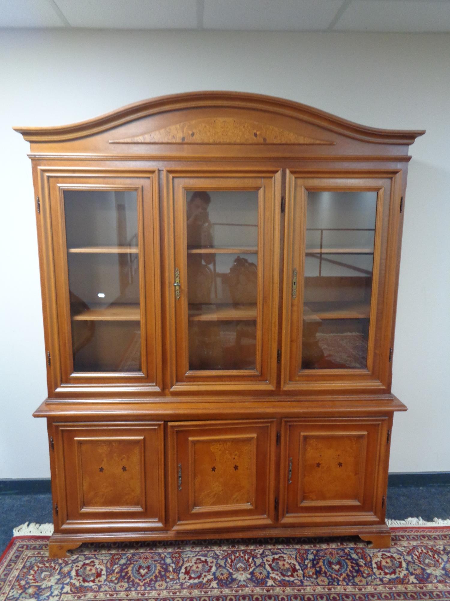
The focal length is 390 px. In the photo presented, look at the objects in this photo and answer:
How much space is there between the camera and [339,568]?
1.61m

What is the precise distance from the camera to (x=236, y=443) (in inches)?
64.7

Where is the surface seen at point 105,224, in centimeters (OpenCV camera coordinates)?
(-48, -31, 157)

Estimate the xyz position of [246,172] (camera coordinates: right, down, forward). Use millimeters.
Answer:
(83, -493, 1496)

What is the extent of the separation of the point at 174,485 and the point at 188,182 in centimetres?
125

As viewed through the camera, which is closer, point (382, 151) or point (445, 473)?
point (382, 151)

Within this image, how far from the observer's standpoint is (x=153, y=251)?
1524 mm

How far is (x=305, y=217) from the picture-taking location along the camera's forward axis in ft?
5.07

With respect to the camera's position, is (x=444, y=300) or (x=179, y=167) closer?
(x=179, y=167)

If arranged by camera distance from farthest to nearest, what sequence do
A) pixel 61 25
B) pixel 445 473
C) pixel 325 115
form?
pixel 445 473 → pixel 61 25 → pixel 325 115

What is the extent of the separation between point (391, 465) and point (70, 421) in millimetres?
1693

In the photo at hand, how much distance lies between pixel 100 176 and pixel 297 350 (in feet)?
3.41

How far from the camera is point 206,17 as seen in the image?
5.44 feet

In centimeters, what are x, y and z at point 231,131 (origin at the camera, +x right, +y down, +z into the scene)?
(2, -64, 148)

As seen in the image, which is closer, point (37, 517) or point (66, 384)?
point (66, 384)

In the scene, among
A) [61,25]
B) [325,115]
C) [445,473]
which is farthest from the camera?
[445,473]

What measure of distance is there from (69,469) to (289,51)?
6.87 ft

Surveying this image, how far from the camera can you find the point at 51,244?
1.51 metres

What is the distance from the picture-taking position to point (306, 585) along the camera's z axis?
1533mm

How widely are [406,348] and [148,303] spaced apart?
137 centimetres

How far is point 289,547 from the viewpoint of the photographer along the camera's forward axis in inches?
67.4

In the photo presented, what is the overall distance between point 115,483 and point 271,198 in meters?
1.35

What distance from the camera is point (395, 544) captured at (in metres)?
1.75
